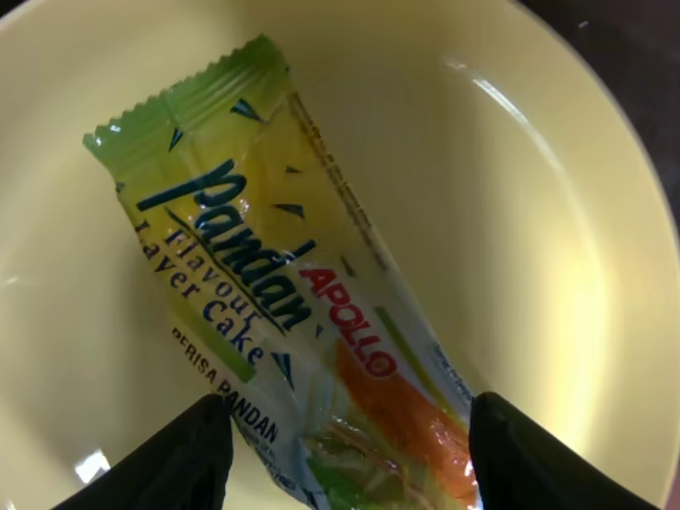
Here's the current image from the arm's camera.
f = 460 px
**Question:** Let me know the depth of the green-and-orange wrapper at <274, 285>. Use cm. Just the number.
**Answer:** 9.6

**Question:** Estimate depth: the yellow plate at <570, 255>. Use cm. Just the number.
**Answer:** 12.6

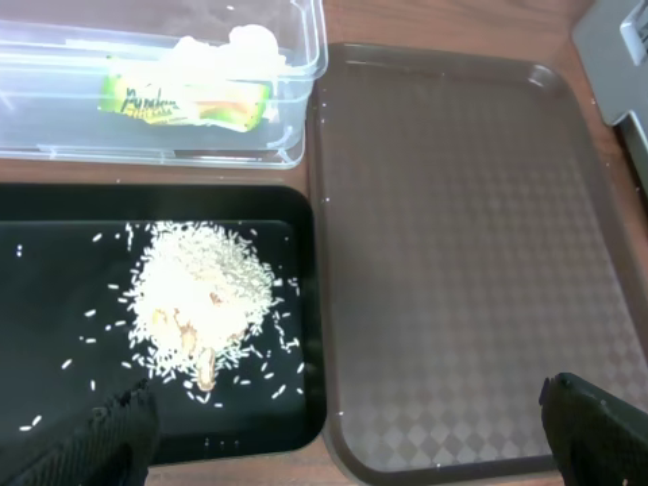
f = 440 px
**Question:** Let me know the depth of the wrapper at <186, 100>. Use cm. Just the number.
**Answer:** 32.3

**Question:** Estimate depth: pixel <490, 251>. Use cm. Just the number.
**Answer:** 38.3

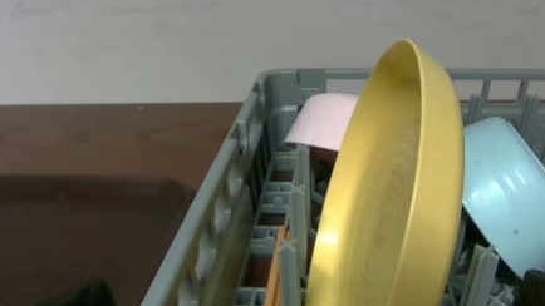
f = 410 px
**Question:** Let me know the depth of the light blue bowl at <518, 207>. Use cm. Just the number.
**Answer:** 23.1

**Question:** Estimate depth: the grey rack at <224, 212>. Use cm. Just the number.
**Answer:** 28.3

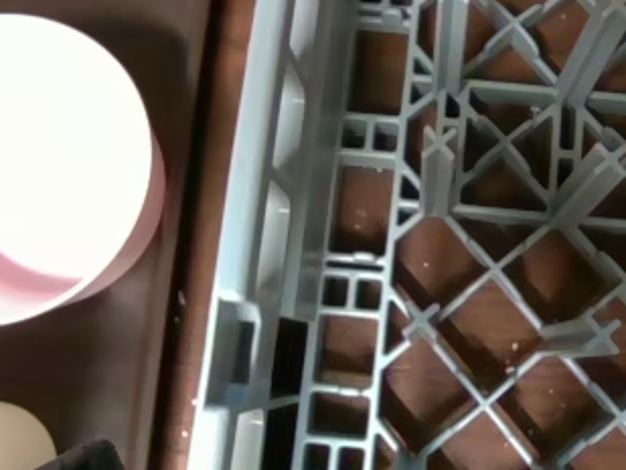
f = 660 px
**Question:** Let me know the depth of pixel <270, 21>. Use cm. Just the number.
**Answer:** 20.7

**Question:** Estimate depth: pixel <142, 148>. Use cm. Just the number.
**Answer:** 26.4

